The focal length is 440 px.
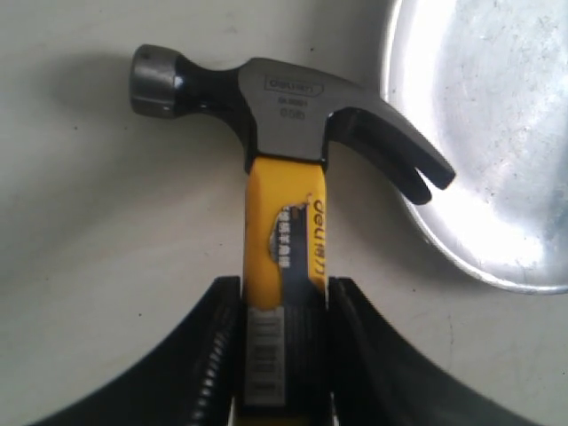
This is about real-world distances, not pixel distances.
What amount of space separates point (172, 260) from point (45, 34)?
0.094m

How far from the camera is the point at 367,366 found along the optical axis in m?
0.076

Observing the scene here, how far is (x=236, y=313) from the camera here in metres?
0.099

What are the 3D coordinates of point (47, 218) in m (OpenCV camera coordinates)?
(-0.088, 0.009, 0.165)

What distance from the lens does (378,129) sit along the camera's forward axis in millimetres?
141

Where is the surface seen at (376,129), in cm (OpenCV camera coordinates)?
(3.1, -2.1, 14.1)

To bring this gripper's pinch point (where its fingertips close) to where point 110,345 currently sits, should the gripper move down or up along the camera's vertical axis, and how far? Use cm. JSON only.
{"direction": "down", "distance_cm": 3.1}

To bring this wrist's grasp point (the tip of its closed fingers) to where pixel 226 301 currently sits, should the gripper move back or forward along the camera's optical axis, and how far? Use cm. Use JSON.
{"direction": "back", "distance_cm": 2.0}

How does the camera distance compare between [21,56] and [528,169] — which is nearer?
[21,56]

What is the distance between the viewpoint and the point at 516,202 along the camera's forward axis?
20.7 centimetres

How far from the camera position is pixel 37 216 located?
165 mm

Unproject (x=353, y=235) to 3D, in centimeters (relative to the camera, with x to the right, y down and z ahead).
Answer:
(3.2, 1.9, 19.4)

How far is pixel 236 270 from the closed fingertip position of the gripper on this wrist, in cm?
7.1

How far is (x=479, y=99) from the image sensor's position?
0.190m

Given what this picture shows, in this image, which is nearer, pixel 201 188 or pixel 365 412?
pixel 365 412

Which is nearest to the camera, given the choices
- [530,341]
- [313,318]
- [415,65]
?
[313,318]

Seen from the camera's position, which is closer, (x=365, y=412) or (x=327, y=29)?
(x=365, y=412)

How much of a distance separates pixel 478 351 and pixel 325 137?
0.170 meters

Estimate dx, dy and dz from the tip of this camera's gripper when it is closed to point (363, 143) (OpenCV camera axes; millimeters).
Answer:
(26, -49, 29)

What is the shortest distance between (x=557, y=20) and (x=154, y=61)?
0.558 ft

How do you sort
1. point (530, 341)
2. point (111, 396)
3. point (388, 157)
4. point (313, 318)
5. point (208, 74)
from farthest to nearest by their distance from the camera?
1. point (530, 341)
2. point (388, 157)
3. point (208, 74)
4. point (313, 318)
5. point (111, 396)

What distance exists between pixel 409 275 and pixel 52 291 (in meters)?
0.153

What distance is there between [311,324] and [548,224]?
16.9 cm

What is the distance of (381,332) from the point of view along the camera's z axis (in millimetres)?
88

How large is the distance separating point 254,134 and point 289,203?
0.068 ft

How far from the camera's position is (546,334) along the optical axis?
0.233m

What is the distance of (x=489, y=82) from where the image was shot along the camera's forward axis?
0.189m
